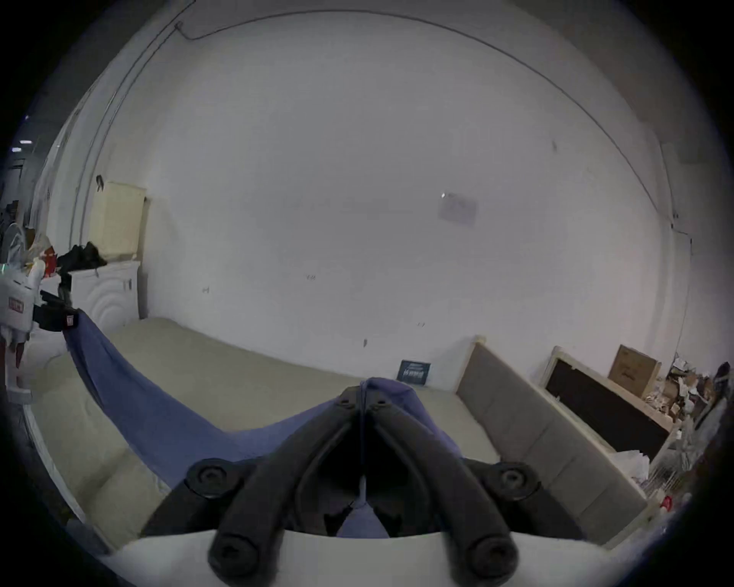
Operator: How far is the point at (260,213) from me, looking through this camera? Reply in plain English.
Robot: It's 98.5 centimeters away.
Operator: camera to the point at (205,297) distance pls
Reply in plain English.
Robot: Looks like 104.6 centimeters.
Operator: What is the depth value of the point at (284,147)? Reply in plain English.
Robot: It's roughly 92.3 centimeters from the lens.
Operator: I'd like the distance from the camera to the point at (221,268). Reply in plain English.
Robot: Roughly 102.3 centimeters from the viewpoint.
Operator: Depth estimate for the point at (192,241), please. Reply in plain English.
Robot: Roughly 98.7 centimeters from the viewpoint.
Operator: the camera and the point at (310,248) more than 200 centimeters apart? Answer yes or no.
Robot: No.
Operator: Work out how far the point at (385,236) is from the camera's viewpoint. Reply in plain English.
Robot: Its depth is about 103.1 centimeters.
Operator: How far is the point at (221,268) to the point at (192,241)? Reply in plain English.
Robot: I'd say 27.9 centimeters.
